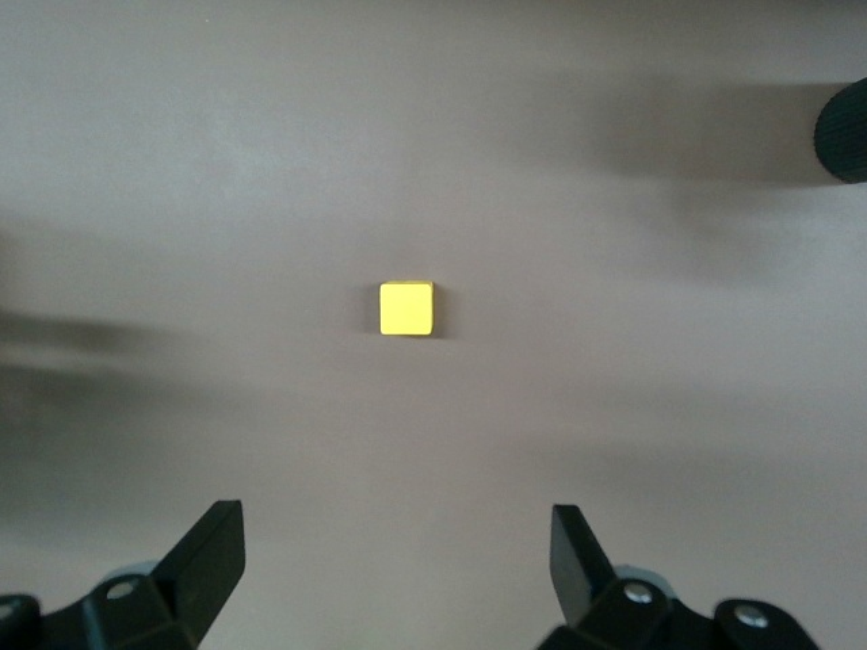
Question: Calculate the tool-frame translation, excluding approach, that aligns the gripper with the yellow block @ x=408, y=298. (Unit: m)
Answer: 0.014 metres to the left, then 0.047 metres up

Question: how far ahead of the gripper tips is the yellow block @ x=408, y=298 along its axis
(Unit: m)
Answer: approximately 0.355 metres

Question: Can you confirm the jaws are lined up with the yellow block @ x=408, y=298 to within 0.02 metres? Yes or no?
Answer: no

